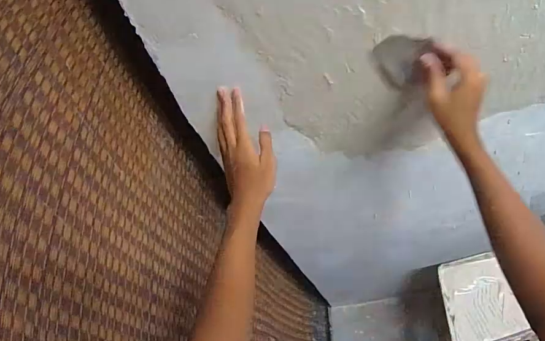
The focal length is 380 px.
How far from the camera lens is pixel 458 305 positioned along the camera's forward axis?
95.8 cm

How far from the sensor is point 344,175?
744mm

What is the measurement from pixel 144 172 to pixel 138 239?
0.127 m

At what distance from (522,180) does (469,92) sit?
0.482 m

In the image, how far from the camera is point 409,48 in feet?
1.545

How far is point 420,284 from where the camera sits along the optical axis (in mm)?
1256

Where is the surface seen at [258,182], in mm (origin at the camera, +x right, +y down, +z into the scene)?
(-20, 16, 532)

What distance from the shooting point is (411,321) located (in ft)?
4.427

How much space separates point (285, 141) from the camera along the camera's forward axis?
2.155 feet

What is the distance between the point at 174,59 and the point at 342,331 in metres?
1.318

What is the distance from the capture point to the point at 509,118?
580mm

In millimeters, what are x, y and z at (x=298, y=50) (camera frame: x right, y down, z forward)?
(33, -162, 492)

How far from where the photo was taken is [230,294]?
17.35 inches

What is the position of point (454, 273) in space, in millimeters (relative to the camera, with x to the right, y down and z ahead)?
(515, 322, 990)

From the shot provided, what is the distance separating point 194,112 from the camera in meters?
0.606
